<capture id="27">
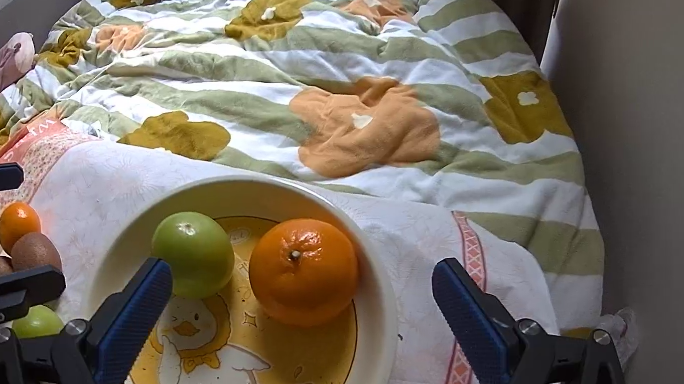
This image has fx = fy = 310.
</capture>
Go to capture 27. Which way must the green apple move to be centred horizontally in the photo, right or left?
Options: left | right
right
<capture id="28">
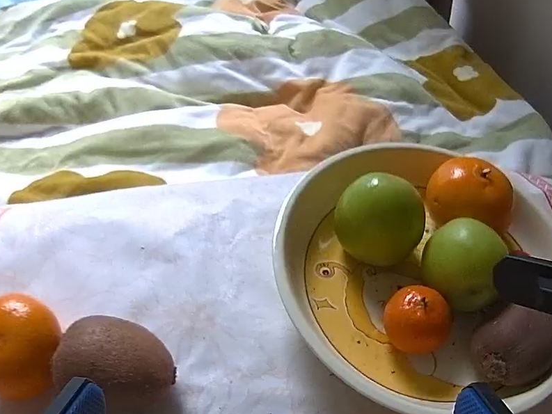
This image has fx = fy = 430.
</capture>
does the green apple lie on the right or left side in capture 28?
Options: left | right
right
